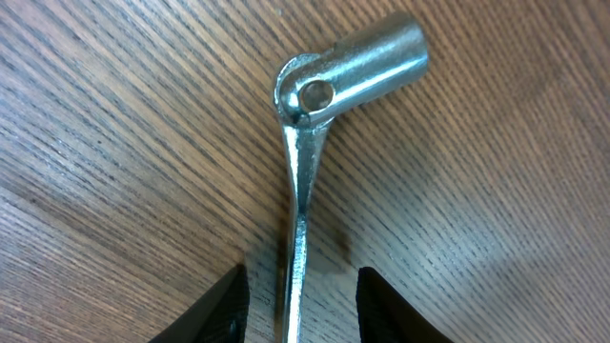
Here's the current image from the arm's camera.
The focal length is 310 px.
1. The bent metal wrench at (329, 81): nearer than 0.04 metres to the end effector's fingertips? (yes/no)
No.
